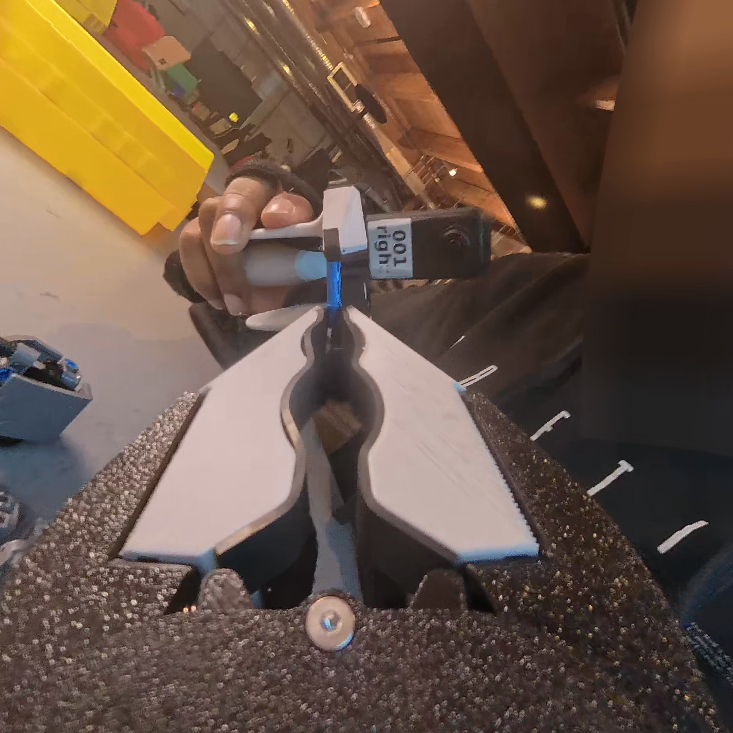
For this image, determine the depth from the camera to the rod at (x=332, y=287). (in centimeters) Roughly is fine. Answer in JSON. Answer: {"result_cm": 15}
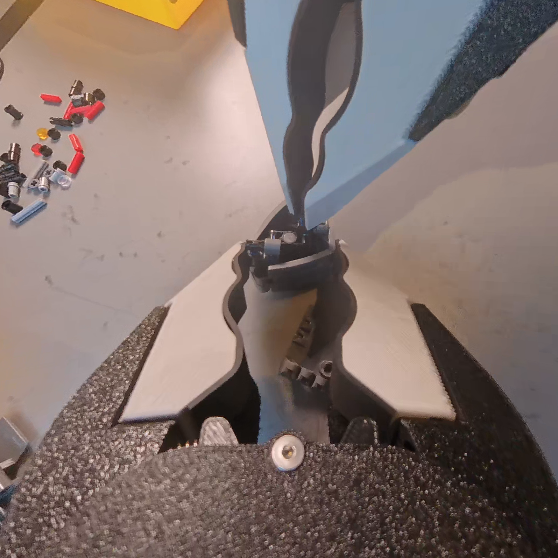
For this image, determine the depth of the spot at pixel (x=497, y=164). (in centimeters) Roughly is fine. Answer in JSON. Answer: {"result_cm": 16}
